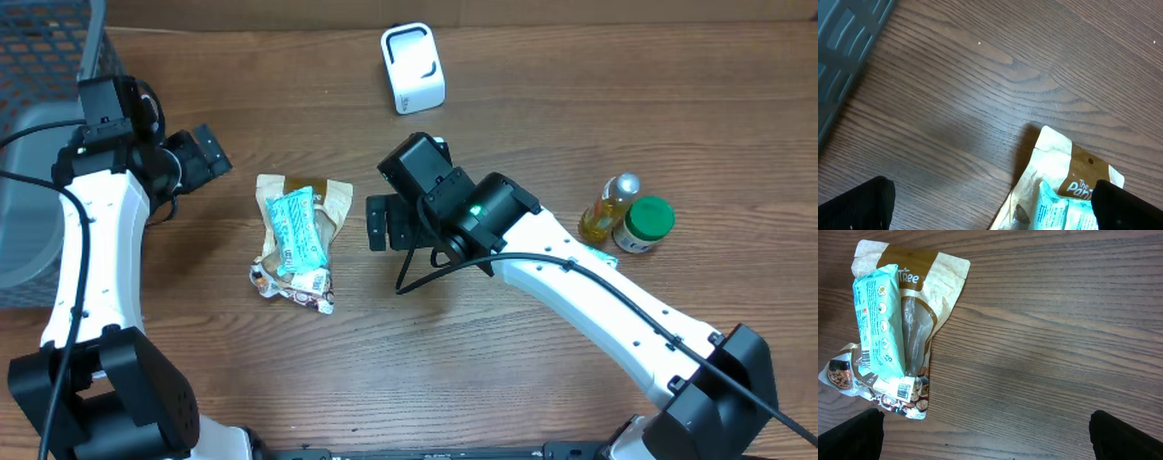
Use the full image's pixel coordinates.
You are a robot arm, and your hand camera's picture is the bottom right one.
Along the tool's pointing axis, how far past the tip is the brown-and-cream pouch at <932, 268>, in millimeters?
Approx. 198 millimeters.
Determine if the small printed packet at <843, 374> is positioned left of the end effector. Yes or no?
Yes.
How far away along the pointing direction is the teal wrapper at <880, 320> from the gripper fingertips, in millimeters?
Approx. 143 millimeters.
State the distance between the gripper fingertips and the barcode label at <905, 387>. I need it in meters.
Approx. 0.197 meters.
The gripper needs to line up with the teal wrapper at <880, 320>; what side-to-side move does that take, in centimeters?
Left 12.2 centimeters.
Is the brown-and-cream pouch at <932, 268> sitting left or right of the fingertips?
Left.
